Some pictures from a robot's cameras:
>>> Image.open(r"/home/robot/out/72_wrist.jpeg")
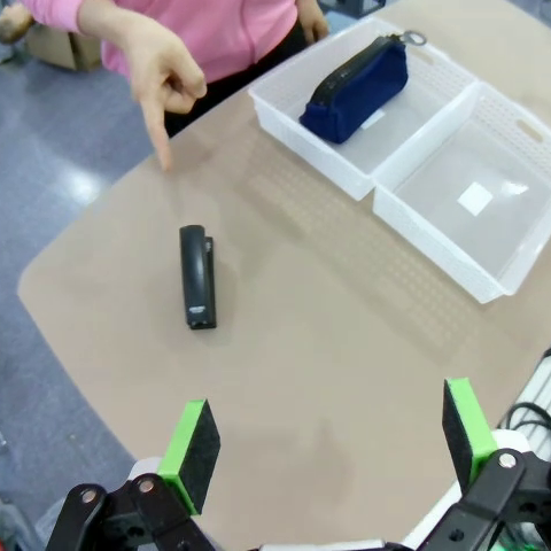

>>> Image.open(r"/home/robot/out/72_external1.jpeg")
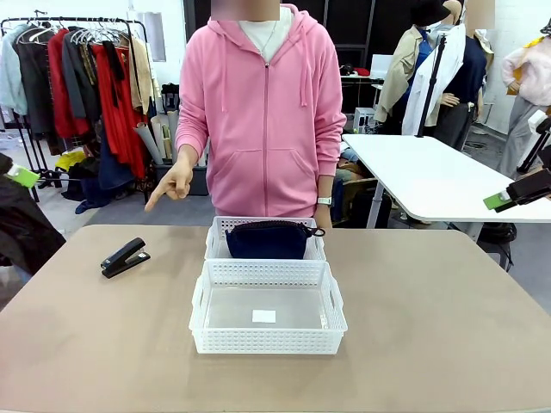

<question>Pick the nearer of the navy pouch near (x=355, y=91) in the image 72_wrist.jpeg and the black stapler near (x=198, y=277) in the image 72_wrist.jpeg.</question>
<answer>Looks like the black stapler.</answer>
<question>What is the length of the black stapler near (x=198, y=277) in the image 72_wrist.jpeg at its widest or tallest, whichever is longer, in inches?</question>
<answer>close to 4.7 inches</answer>
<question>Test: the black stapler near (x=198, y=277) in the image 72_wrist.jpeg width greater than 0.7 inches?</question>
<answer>yep</answer>
